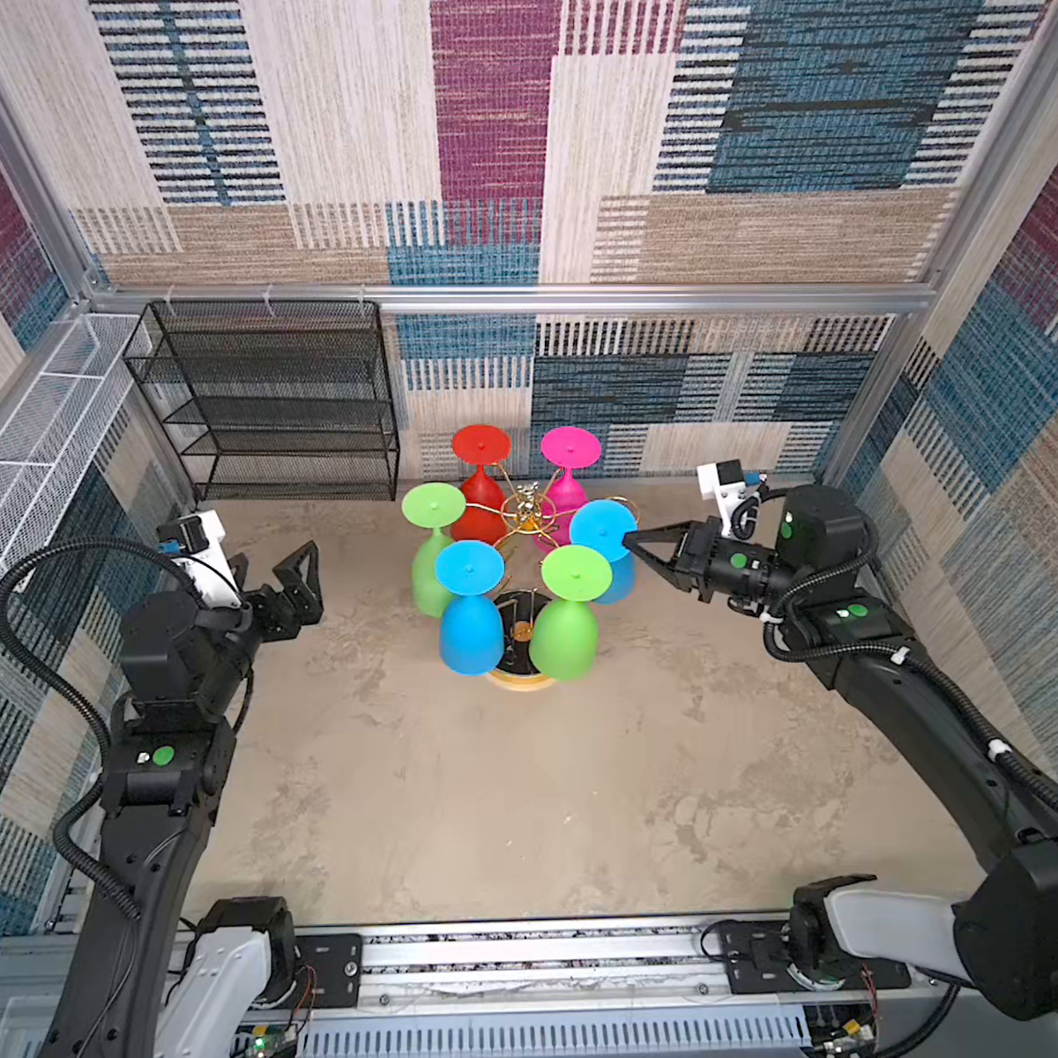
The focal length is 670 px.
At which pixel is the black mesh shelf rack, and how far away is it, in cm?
(278, 400), 112.4 cm
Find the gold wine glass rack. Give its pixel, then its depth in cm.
(518, 610), 94.3 cm
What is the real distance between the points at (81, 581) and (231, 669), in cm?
50.3
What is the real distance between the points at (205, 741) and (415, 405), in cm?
74.3
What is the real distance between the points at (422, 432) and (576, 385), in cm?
27.7
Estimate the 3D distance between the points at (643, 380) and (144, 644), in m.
0.874
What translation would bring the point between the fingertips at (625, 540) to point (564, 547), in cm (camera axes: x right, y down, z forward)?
-6.8, 0.8, -0.1
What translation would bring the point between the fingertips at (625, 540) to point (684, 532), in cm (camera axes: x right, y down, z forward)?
5.3, -0.7, -4.4
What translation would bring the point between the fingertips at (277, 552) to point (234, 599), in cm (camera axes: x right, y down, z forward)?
-1.1, 4.3, -9.2
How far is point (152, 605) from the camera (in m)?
0.523
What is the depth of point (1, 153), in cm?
78.6
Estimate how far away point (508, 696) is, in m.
0.973
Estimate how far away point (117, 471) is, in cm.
103.9
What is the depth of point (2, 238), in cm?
79.6
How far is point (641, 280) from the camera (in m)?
0.965
